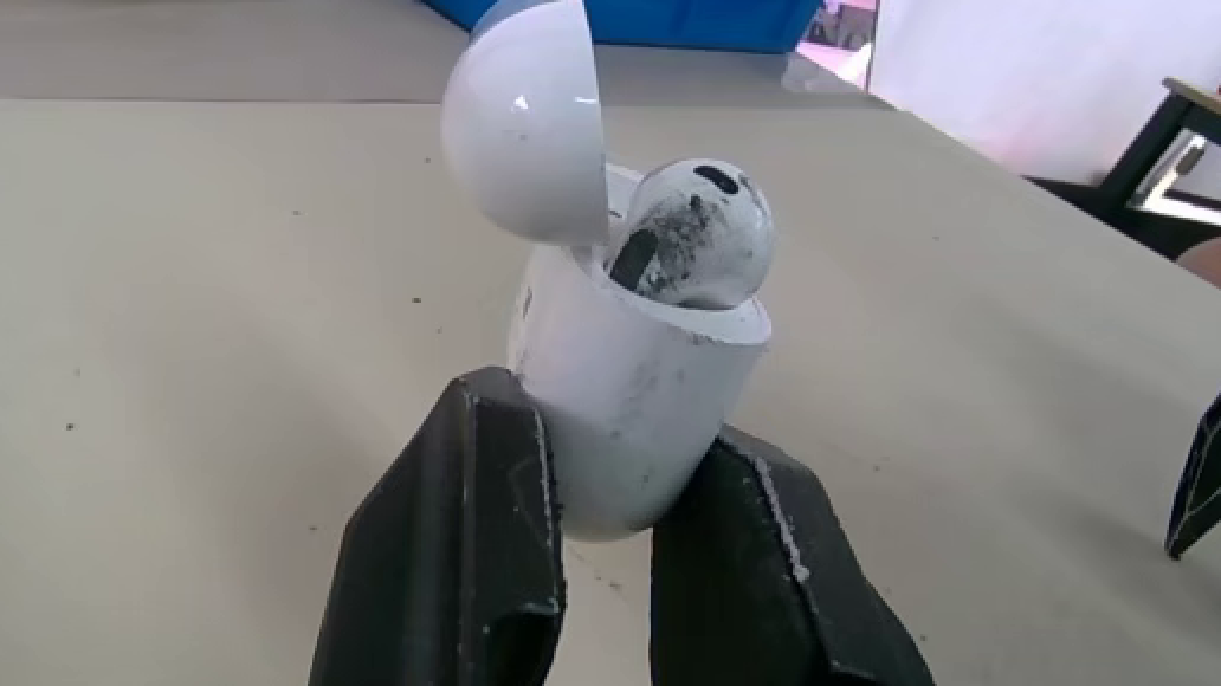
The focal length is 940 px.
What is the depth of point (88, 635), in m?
0.150
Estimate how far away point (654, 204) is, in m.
0.078
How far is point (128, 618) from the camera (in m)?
0.154
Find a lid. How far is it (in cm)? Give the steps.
Location: (524, 136)
Edge pixels: (443, 123), (599, 109)
Size in pixels = √((599 − 443)² + (123 − 109)²) = 157 px
Real size ≈ 1.3 cm
Distance from the camera = focal length × real size ÷ size in pixels = 940 × 1.3 ÷ 157 = 7.8 cm
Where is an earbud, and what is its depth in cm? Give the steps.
Location: (696, 237)
Edge pixels: (669, 303), (731, 165)
Size in pixels = √((731 − 669)² + (303 − 165)²) = 151 px
Real size ≈ 1.3 cm
Distance from the camera = focal length × real size ÷ size in pixels = 940 × 1.3 ÷ 151 = 8.1 cm
